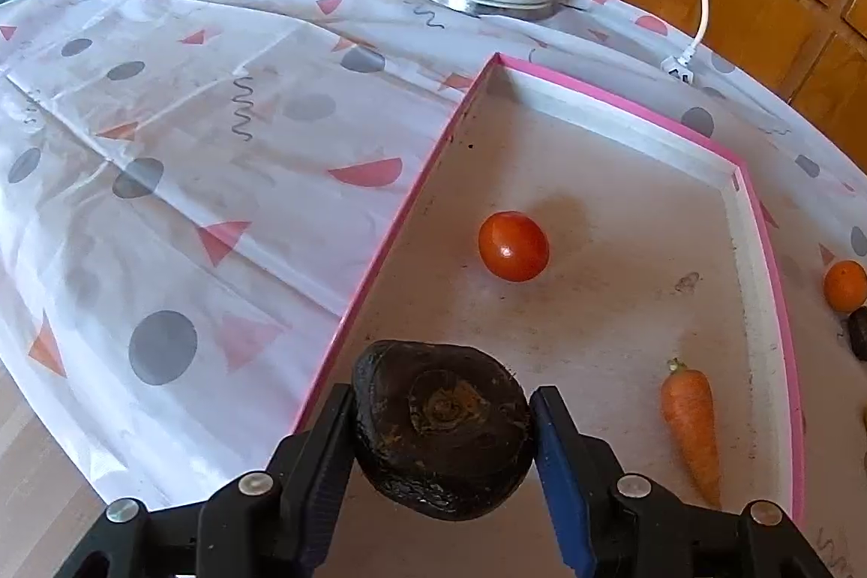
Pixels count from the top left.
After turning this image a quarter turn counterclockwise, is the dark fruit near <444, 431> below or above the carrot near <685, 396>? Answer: below
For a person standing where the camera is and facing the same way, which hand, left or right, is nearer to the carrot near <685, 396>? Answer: right
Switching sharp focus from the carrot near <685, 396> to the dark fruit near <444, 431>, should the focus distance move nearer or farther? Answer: nearer
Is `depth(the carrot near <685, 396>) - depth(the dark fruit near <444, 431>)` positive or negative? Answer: positive
